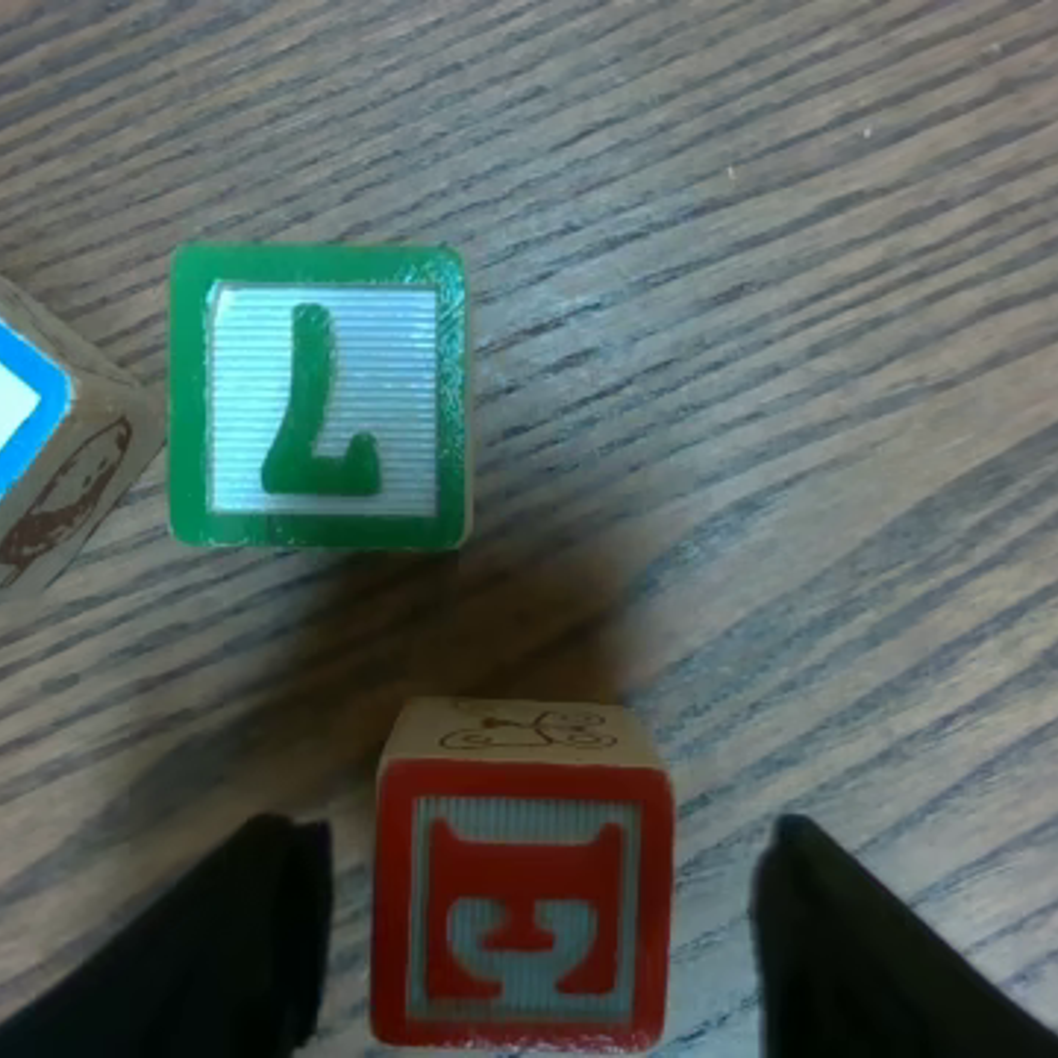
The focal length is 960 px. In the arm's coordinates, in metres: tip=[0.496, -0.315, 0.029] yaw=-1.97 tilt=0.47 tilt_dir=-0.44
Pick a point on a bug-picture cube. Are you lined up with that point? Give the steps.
Bug-picture cube: at (521, 789)
Spot straight below the gripper: (499, 868)
Error right in the image ≈ 0.002 m
Error up in the image ≈ 0.008 m
Image right, in the arm's axes = (cos(yaw), sin(yaw)) = (cos(-1.97), sin(-1.97)) = (-0.389, -0.921)
Image up, in the arm's axes = (-sin(yaw), cos(yaw)) = (0.921, -0.389)
Move = error right · image right + error up · image up = 0.002 · (-0.389, -0.921) + 0.008 · (0.921, -0.389) = (0.007, -0.005) m
New position = tip + move = (0.496, -0.315) + (0.007, -0.005) = (0.503, -0.320) m
Length of the move = √(0.007² + (-0.005)²) = 0.009 m
Lined up (within 0.02 m)? 0.009 < 0.02, so yes
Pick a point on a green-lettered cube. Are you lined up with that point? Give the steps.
Green-lettered cube: at (318, 454)
Spot straight below the gripper: (499, 868)
Error right in the image ≈ -0.018 m
Error up in the image ≈ 0.041 m
Image right, in the arm's axes = (cos(yaw), sin(yaw)) = (cos(-1.97), sin(-1.97)) = (-0.389, -0.921)
Image up, in the arm's axes = (-sin(yaw), cos(yaw)) = (0.921, -0.389)
Move = error right · image right + error up · image up = -0.018 · (-0.389, -0.921) + 0.041 · (0.921, -0.389) = (0.045, 0.001) m
New position = tip + move = (0.496, -0.315) + (0.045, 0.001) = (0.541, -0.314) m
Length of the move = √(0.045² + 0.001²) = 0.045 m
Lined up (within 0.02 m)? 0.045 ≥ 0.02, so no
